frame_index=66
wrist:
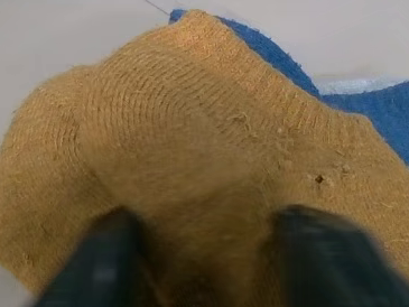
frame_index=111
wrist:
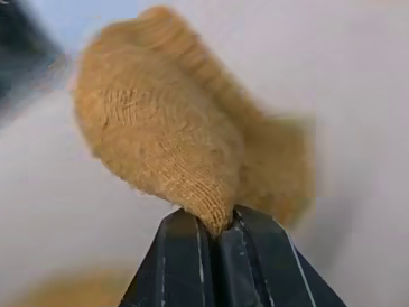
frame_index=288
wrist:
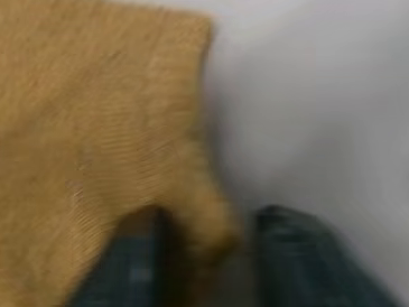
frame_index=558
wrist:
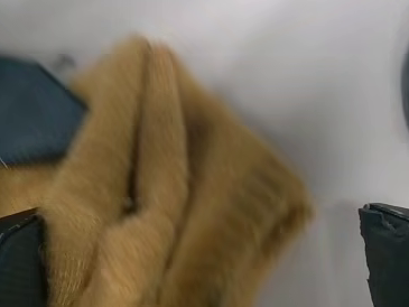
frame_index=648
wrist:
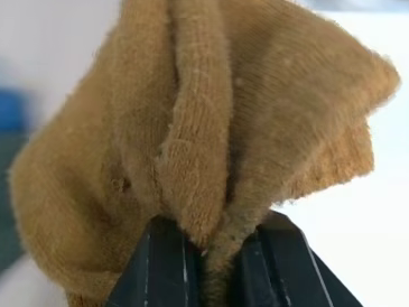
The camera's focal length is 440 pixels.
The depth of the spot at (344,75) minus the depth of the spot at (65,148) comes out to -39 mm.
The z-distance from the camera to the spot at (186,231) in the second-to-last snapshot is 100 mm.
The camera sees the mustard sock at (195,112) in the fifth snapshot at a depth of 75 mm.
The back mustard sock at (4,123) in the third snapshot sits 109 mm from the camera.
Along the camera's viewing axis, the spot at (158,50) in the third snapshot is 117 mm out.
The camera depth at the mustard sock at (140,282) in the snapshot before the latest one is 89 mm.
